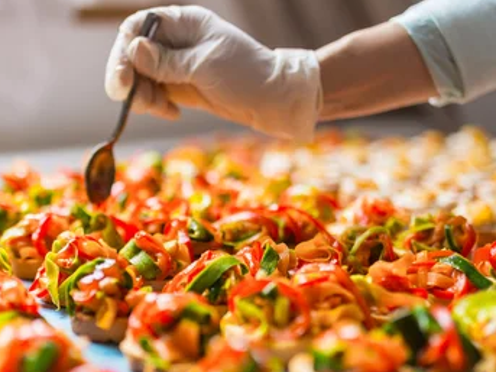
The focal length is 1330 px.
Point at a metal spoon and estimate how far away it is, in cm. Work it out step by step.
Position in the image: (104, 151)
Endpoints: (91, 201), (155, 13)
Apparent size = √((155 − 91)² + (201 − 13)²) = 199 px
Real size ≈ 16.2 cm
Depth = focal length × real size / apparent size = 1330 × 16.2 / 199 = 108.3 cm
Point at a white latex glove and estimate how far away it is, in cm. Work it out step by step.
Position in the image: (214, 73)
Endpoints: (113, 47), (321, 99)
Apparent size = √((321 − 113)² + (99 − 47)²) = 214 px
Real size ≈ 17.2 cm
Depth = focal length × real size / apparent size = 1330 × 17.2 / 214 = 106.9 cm
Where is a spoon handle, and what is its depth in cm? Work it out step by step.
Position in the image: (130, 97)
Endpoints: (113, 142), (154, 12)
Apparent size = √((154 − 113)² + (142 − 12)²) = 136 px
Real size ≈ 10.8 cm
Depth = focal length × real size / apparent size = 1330 × 10.8 / 136 = 105.6 cm
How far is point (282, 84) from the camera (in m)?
1.068
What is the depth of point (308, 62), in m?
1.062
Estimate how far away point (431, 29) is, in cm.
102.1
